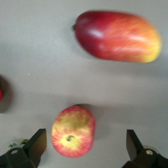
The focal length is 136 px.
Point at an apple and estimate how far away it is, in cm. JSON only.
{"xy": [73, 131], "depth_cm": 19.2}
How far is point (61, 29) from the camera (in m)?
0.220
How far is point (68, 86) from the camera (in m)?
0.242
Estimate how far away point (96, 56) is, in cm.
18.9
